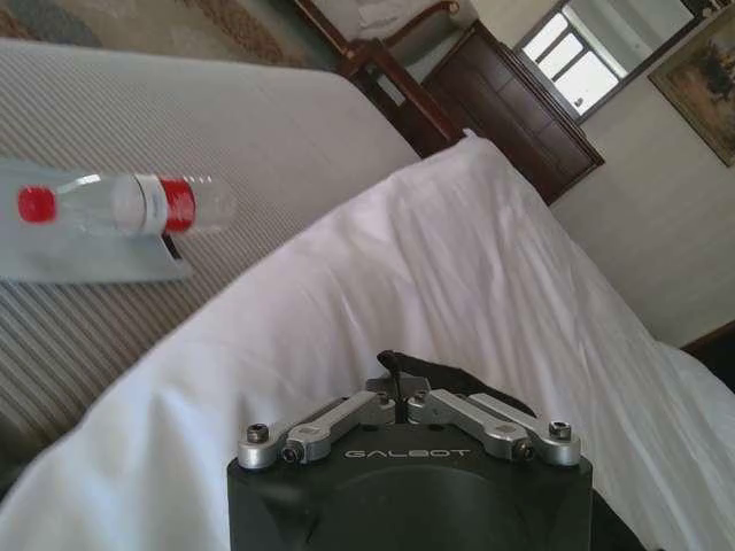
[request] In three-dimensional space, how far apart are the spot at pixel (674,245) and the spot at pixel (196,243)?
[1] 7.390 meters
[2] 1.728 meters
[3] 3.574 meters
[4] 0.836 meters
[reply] 3
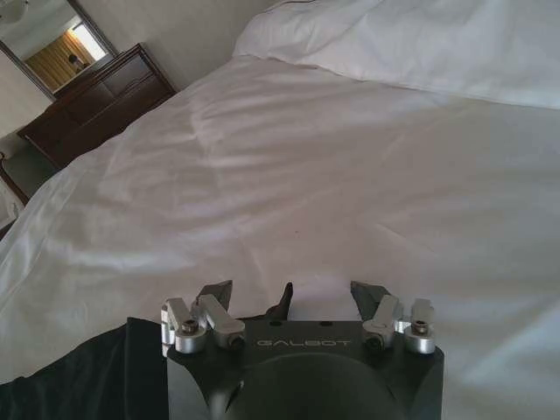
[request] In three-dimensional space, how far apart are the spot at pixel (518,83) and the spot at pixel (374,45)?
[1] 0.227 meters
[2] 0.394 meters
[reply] 1
